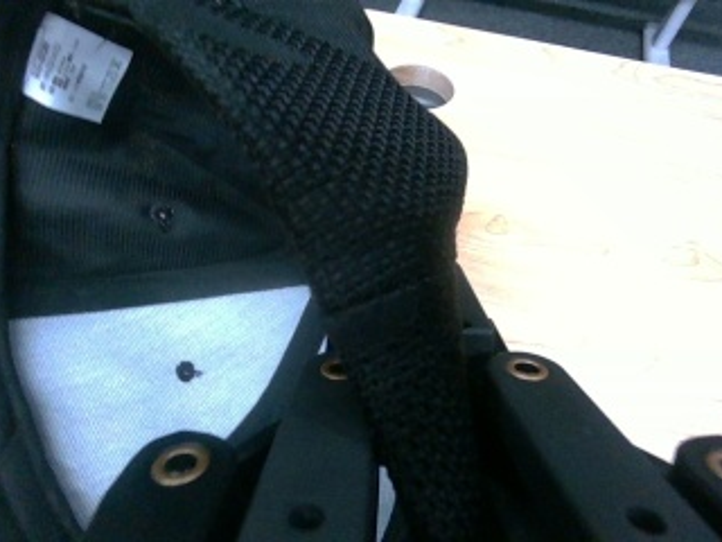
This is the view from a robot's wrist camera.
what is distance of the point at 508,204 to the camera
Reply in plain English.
27.3 cm or so.

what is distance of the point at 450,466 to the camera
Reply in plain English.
6.9 cm or so.

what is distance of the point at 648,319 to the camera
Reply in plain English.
23.6 cm or so.

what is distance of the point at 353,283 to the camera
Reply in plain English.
6.8 cm or so.

